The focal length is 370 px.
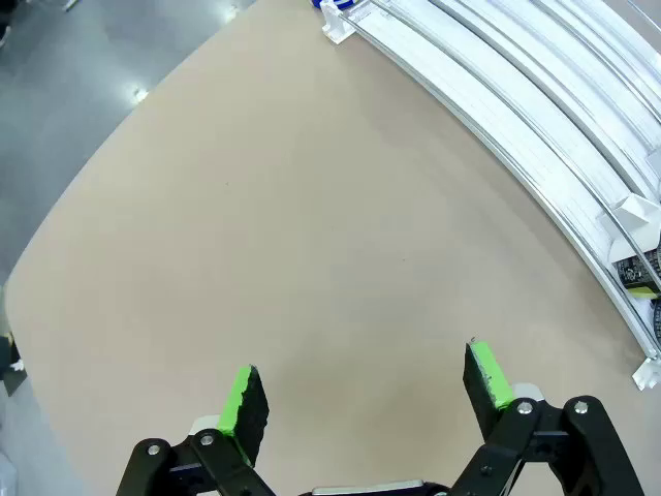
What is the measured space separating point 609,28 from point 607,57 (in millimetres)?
39

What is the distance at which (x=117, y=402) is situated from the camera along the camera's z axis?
0.28 meters

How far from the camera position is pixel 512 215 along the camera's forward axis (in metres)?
0.23

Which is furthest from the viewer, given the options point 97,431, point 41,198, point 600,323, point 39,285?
point 41,198

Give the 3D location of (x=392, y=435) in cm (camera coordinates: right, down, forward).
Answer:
(4.2, 12.4, 23.1)

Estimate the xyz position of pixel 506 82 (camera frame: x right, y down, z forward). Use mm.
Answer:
(130, -126, 235)

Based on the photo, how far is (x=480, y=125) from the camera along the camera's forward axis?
0.24 metres

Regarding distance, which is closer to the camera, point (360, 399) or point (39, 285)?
point (360, 399)

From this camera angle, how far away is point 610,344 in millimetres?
206

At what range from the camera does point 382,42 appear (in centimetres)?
26.0

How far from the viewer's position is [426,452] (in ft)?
0.74

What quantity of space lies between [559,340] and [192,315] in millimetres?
265

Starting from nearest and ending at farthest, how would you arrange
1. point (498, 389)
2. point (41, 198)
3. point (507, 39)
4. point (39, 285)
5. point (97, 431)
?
point (498, 389) < point (507, 39) < point (97, 431) < point (39, 285) < point (41, 198)

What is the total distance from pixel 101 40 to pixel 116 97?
0.52 meters

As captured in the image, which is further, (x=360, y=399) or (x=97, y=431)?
(x=97, y=431)

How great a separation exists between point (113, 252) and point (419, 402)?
27.7 cm

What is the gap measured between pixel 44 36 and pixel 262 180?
9.332 ft

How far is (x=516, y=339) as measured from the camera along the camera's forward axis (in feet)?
0.73

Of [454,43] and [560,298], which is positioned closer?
[560,298]

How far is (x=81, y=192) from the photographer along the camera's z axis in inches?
12.22

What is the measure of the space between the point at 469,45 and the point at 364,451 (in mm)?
307

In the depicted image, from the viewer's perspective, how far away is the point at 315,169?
0.857 ft

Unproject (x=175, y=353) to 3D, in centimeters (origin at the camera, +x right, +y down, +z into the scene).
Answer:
(-12.1, 7.9, 26.9)
